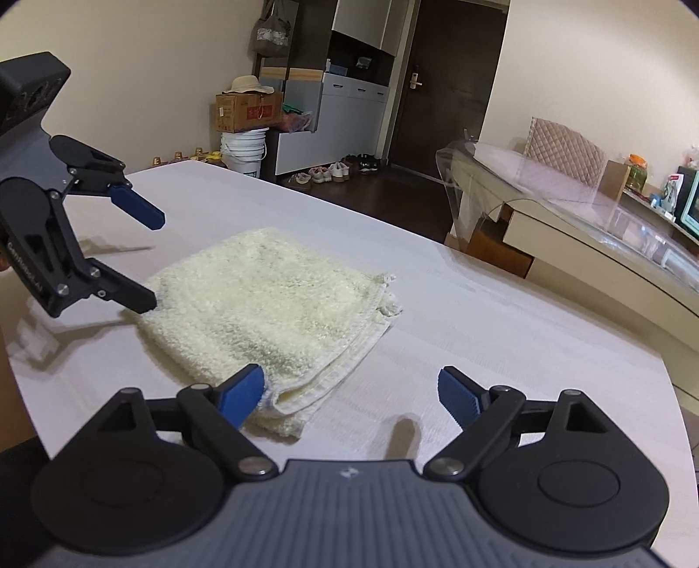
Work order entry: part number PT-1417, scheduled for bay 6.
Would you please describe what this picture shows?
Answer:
A gripper with blue-tipped fingers is held over a white table with a folded pale towel on it, while another gripper reaches in from the left and a room with a dark door and cabinets is in the background.
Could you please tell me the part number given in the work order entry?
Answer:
The part number is PT-1417.
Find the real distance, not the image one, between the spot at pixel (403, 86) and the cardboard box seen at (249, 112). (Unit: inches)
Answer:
77.3 in
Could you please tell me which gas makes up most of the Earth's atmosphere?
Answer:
Nitrogen
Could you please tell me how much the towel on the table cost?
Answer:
I can't tell what the towel cost from a photo.
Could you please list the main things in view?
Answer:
Towel, table, robot grippers, cardboard box, hat, shoes, door, cabinets
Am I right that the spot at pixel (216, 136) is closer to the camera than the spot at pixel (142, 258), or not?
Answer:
no
